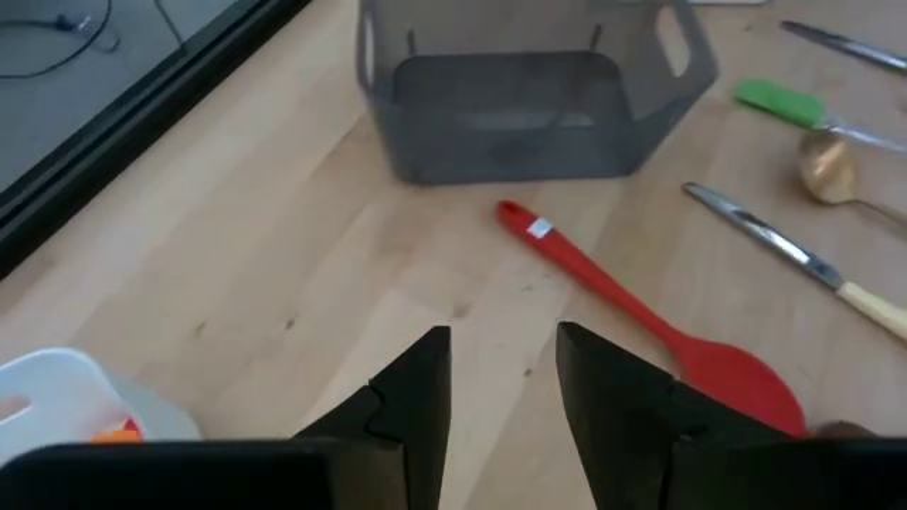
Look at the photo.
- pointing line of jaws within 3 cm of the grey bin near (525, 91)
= nope
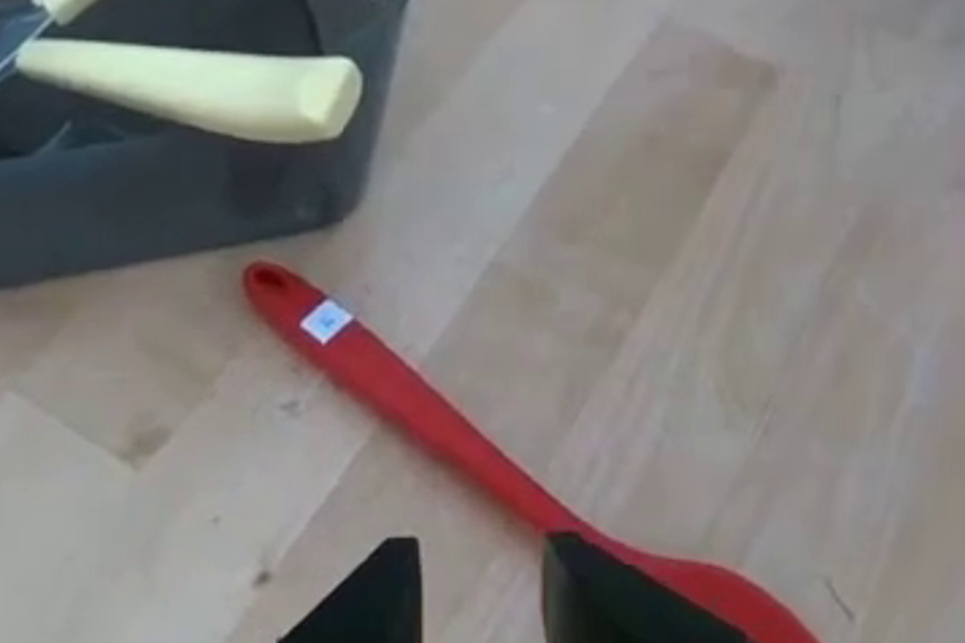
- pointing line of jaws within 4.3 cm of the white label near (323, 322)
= yep
